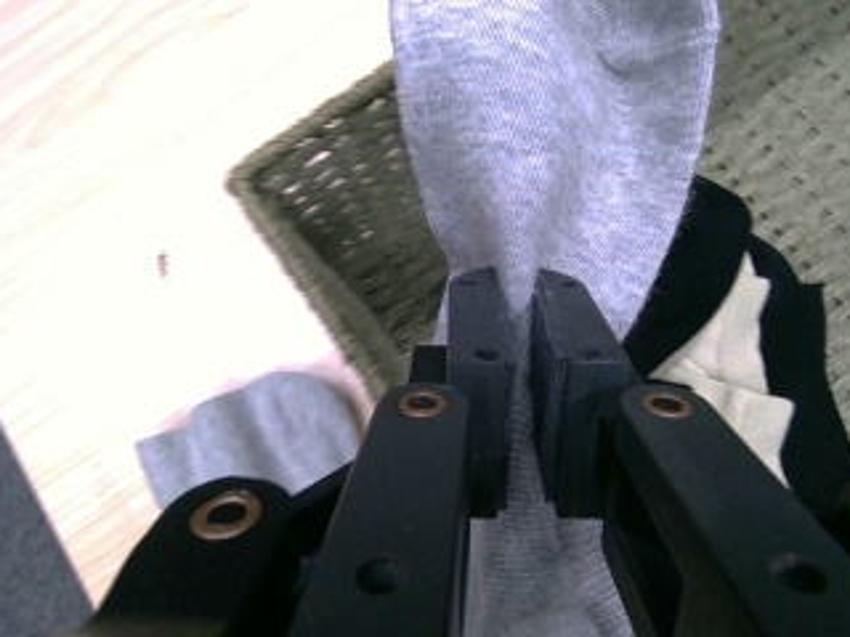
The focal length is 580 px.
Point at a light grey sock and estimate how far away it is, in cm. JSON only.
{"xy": [272, 431], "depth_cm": 27.3}
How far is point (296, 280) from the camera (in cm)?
16.7
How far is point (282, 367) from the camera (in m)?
0.285
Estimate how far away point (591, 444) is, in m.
0.085
